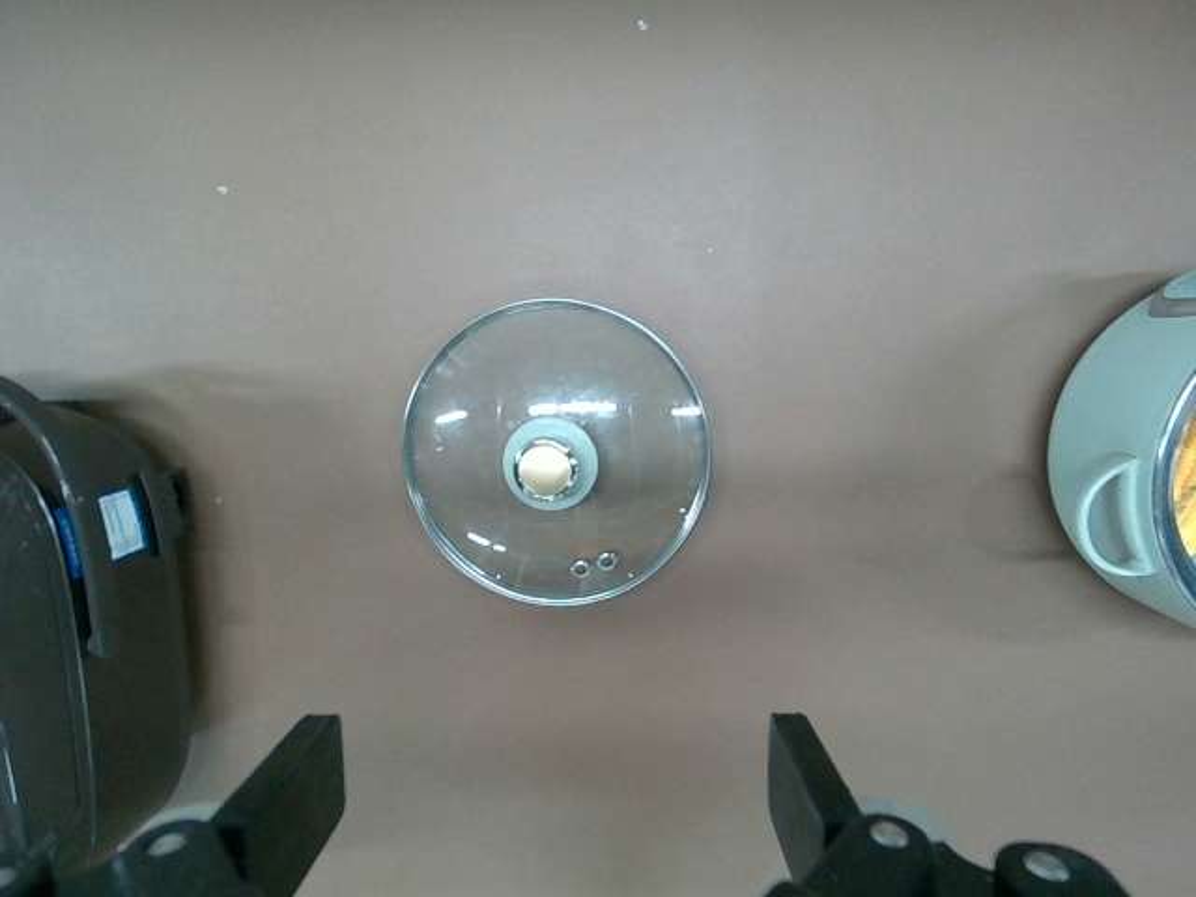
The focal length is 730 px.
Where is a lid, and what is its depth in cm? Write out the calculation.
Location: (557, 434)
Endpoints: (404, 452), (709, 452)
Apparent span = 709 - 404 = 305 px
True span: about 23.8 cm
Distance from the camera = focal length * true span / apparent span = 730 * 23.8 / 305 = 57.0 cm
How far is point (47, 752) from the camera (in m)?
0.456
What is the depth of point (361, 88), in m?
0.531
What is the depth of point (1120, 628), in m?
0.553
